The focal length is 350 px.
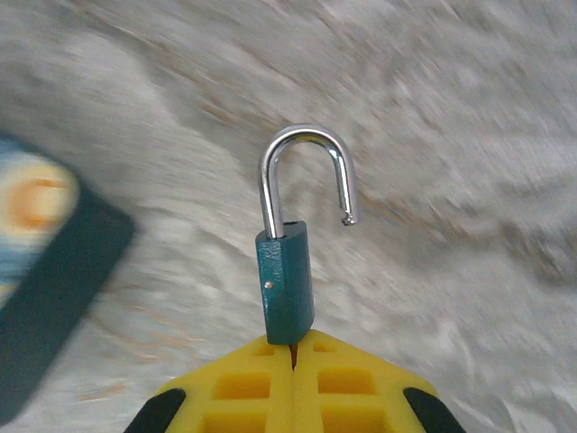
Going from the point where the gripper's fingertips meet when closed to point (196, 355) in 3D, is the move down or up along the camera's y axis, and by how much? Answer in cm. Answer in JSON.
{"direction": "down", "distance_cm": 4.1}

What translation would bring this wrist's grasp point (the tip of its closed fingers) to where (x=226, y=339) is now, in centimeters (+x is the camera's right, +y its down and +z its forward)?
(-3.6, 3.3, 10.2)

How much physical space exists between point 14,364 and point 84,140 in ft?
0.430

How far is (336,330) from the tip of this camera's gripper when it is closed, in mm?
115

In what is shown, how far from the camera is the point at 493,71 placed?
0.252 meters

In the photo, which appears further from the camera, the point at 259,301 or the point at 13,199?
the point at 259,301

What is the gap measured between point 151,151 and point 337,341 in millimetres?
180

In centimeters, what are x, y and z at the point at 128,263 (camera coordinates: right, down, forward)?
(-9.2, 2.7, 20.1)

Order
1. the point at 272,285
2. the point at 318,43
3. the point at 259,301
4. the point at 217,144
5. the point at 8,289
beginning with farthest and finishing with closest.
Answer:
the point at 318,43
the point at 217,144
the point at 259,301
the point at 8,289
the point at 272,285

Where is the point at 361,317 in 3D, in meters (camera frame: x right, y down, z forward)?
(0.042, 0.059, 0.204)

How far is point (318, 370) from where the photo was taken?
71mm

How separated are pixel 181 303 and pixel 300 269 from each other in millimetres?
137

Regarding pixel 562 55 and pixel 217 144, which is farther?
pixel 562 55

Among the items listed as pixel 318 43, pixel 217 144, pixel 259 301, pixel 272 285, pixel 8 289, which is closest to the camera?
pixel 272 285

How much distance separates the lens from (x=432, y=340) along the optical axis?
0.204 m

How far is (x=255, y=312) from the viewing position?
200 mm

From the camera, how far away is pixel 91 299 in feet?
0.639

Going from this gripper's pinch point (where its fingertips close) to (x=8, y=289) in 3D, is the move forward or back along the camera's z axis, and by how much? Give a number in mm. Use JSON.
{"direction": "forward", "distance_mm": 30}

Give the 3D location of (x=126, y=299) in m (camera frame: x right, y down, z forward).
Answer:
(-0.091, 0.047, 0.196)

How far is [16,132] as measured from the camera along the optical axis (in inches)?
8.44

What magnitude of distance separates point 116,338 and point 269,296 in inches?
5.91

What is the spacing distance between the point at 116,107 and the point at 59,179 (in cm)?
10.8

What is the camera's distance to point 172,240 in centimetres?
20.6

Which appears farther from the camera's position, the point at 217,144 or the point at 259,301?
the point at 217,144

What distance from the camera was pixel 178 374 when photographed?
0.621ft

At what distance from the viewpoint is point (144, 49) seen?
0.770ft

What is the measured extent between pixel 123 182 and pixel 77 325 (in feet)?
0.276
